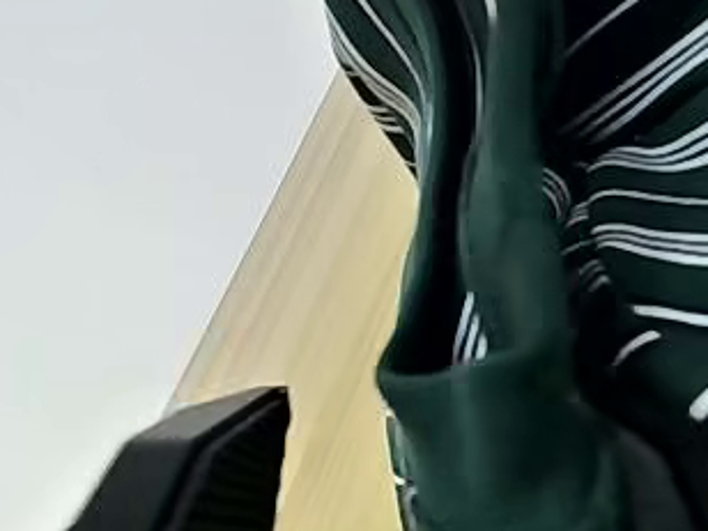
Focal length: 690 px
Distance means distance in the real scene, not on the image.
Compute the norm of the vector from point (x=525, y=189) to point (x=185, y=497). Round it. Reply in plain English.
~6 cm
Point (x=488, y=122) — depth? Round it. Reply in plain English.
Roughly 10 cm.
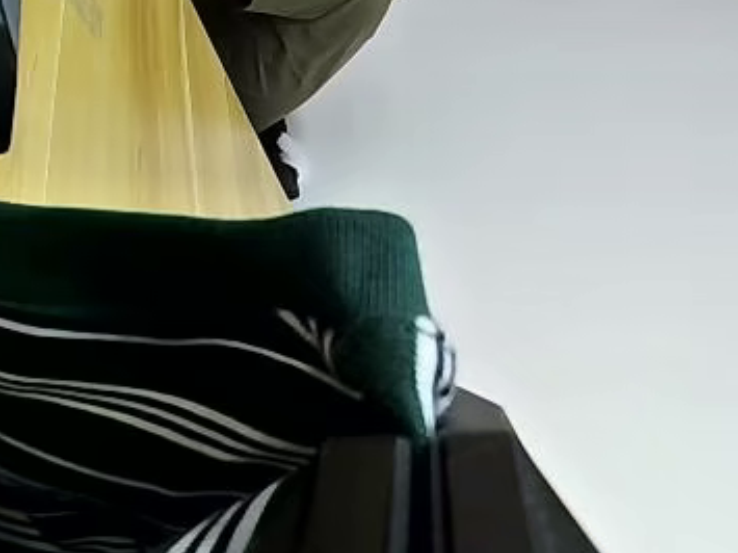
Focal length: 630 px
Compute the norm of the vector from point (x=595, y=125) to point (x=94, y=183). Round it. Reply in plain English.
~100 cm
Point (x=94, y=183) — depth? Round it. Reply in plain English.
Roughly 45 cm.
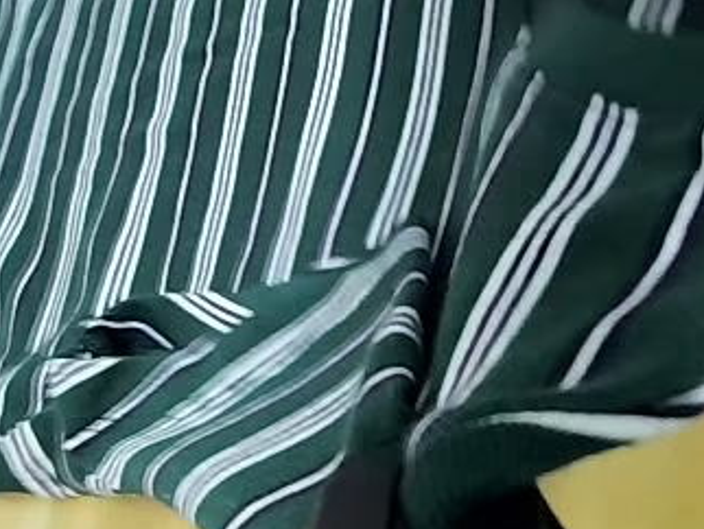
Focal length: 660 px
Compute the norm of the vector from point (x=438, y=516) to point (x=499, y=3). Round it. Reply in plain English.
~16 cm
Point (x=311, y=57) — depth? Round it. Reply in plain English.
Roughly 24 cm.
